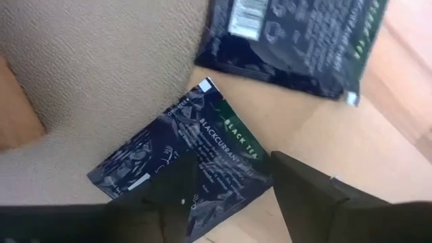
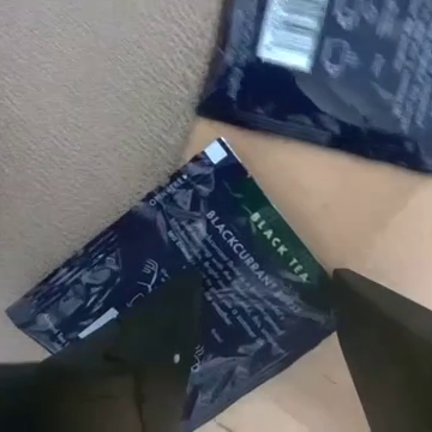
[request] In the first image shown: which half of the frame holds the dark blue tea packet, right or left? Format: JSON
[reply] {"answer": "right"}
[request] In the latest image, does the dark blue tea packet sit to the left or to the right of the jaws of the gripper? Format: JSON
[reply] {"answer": "right"}
